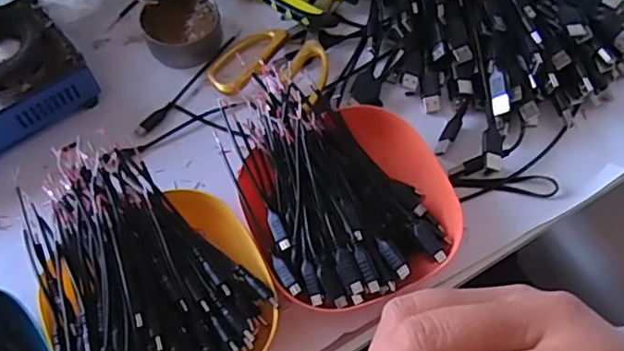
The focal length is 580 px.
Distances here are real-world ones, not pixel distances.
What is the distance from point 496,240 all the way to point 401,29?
0.597ft

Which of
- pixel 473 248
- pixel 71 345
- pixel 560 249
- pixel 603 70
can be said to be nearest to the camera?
pixel 71 345

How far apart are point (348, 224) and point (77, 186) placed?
175 mm

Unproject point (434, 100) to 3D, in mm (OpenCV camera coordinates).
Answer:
(97, -59, 453)

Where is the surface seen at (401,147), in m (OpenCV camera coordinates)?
(0.065, -0.020, 0.416)

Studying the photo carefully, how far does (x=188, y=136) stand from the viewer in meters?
0.455

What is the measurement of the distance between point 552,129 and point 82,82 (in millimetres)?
365

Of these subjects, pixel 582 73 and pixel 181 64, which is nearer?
pixel 582 73

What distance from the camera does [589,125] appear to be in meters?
0.448

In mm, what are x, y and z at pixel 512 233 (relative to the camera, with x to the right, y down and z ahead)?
(143, 41, 405)

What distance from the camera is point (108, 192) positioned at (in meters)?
0.380

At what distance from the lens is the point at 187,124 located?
0.461 metres

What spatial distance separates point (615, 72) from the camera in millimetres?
457

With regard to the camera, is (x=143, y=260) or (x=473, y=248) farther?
(x=473, y=248)

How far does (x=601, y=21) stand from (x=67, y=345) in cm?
44.5

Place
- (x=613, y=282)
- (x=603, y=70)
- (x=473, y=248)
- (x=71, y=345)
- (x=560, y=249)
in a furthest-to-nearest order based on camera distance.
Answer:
(x=560, y=249) > (x=613, y=282) > (x=603, y=70) > (x=473, y=248) > (x=71, y=345)

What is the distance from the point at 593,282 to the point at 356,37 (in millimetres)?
411

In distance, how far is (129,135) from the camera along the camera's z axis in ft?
1.492

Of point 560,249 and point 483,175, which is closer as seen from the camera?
point 483,175

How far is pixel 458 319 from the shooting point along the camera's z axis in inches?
6.76

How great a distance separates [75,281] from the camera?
0.365 metres

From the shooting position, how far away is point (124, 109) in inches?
18.53
